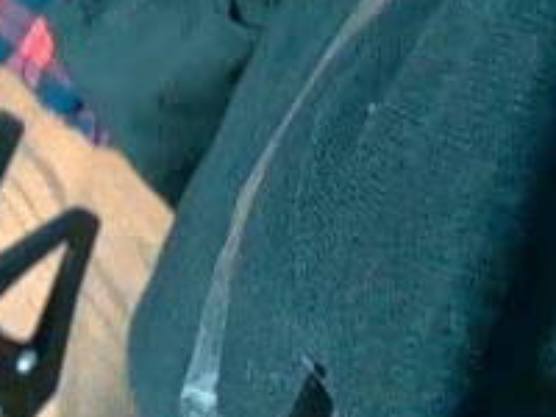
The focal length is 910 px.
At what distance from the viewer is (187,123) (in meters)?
0.540

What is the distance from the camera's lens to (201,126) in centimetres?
53.6

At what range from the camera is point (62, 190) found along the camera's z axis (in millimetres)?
677

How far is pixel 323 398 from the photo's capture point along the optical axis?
0.283 feet

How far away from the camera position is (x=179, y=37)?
56.1 cm

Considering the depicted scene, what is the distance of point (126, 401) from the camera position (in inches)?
22.90

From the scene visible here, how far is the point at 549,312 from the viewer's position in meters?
0.074

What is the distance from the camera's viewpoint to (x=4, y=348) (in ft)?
1.268

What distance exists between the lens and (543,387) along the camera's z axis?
0.072m
